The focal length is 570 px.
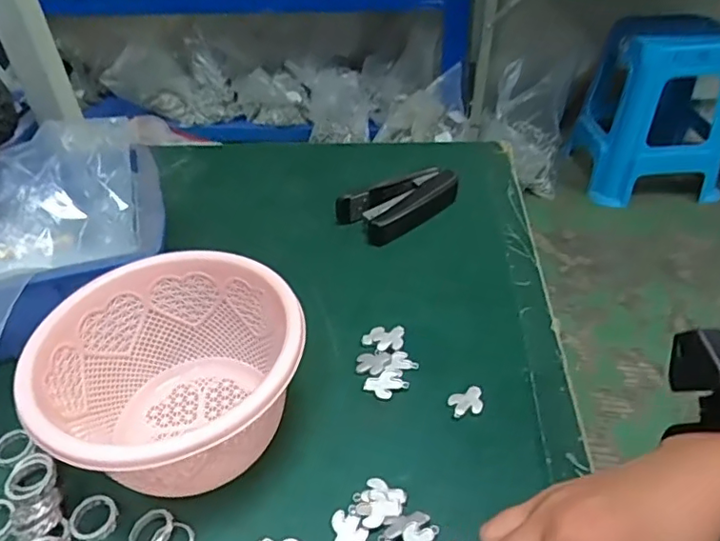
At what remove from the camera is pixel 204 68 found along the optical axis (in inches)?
80.99

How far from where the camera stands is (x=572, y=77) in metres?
2.38

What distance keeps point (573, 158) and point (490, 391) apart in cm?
239.1

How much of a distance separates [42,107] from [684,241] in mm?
1754

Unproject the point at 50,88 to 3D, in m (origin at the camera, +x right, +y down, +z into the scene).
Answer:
(-0.275, -0.162, 0.507)

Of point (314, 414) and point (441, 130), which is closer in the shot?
point (314, 414)

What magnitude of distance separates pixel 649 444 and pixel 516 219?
0.89 m

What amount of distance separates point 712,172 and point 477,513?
2044mm

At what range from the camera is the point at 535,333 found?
42.3cm

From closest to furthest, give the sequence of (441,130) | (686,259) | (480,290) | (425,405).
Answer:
(425,405)
(480,290)
(686,259)
(441,130)

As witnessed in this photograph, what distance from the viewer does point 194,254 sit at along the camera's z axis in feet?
1.19

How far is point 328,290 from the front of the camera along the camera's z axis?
1.519 feet

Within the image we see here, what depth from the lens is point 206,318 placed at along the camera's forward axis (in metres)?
0.39

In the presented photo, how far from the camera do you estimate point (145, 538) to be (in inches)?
12.38

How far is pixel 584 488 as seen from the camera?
27.0cm

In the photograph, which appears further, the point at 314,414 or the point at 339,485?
the point at 314,414

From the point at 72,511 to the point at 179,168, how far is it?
0.39 m

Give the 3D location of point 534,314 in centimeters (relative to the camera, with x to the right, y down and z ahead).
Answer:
(13.4, 3.4, 43.6)

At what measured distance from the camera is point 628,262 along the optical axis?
1.67 m

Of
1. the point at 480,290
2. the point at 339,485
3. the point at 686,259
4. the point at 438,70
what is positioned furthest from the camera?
the point at 438,70

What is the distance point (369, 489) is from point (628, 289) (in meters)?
1.46

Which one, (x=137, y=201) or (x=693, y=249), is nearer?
(x=137, y=201)

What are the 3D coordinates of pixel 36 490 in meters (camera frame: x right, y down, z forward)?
(-0.188, 0.128, 0.332)
